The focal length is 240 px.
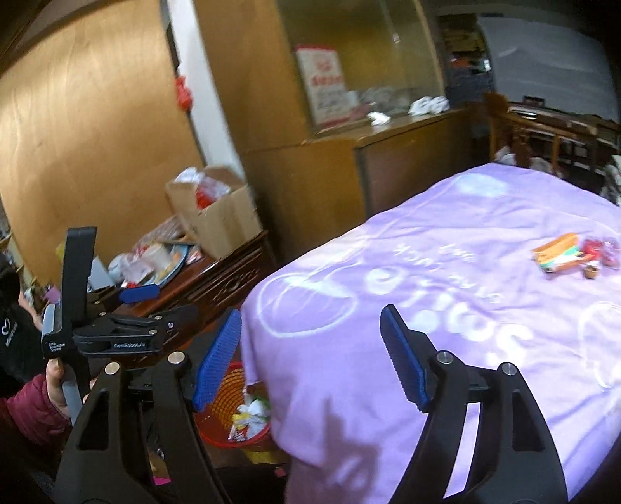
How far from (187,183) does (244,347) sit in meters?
0.50

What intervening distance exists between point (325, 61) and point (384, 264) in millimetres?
576

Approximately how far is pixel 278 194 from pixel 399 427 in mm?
704

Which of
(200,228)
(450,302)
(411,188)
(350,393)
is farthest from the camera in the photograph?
(200,228)

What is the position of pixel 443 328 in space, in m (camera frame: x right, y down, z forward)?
(0.151, 0.092, 0.235)

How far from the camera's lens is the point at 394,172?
54.5 cm

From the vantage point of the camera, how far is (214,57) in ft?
1.86

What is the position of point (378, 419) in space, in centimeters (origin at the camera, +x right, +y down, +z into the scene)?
(6.2, 16.0, 17.6)

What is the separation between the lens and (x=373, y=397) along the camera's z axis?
0.646 feet

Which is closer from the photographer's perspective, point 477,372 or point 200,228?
point 477,372

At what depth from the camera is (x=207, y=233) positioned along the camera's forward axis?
0.67 m

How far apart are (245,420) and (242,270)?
0.50 m

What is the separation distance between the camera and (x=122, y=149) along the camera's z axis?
71.7 cm

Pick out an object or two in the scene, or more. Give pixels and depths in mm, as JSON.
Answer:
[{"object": "lilac bedspread", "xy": [446, 310], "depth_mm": 251}]

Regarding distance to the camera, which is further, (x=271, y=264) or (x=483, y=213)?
(x=271, y=264)

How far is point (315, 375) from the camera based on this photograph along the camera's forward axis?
0.780 feet

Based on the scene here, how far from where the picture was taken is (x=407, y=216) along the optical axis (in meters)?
0.45

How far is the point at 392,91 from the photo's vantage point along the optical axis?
0.82 meters
